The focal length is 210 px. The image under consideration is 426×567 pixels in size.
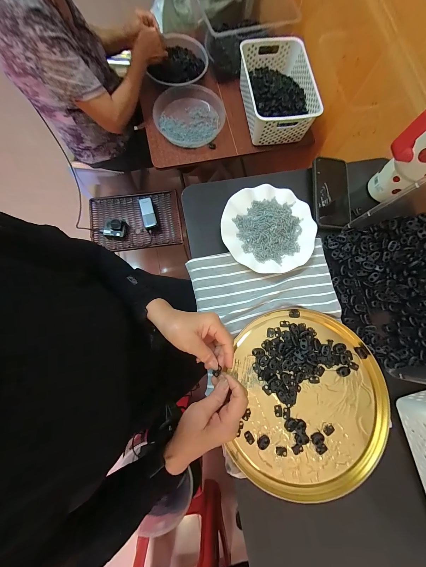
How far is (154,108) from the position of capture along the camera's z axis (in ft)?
2.460

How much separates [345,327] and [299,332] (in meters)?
0.092

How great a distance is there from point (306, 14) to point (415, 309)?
40.03 inches

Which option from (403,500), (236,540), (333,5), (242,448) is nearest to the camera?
(242,448)

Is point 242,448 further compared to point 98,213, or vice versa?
point 98,213

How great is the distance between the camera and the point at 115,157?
874mm

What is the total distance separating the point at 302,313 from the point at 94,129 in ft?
3.089

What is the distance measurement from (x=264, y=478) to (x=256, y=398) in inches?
4.65

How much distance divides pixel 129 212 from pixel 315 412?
92.1 centimetres

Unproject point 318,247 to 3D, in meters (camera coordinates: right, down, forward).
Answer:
(0.213, -0.073, 0.431)

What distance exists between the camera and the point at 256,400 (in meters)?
0.373

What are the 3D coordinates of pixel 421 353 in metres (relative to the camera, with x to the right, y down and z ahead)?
(0.365, 0.122, 0.372)

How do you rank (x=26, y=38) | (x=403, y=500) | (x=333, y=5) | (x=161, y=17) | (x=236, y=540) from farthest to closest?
(x=161, y=17) > (x=236, y=540) > (x=333, y=5) > (x=26, y=38) > (x=403, y=500)

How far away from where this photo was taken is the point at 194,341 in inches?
12.18

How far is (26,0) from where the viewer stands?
483mm

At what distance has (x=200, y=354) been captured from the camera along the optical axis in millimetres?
314

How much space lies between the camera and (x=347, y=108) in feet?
2.030

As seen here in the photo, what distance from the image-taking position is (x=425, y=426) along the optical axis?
33.0cm

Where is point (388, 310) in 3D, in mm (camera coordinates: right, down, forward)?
(342, 53, 415)

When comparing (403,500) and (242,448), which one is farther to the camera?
(403,500)

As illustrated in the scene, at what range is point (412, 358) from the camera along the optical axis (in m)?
0.375

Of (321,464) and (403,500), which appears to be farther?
(403,500)

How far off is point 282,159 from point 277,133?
0.361 ft
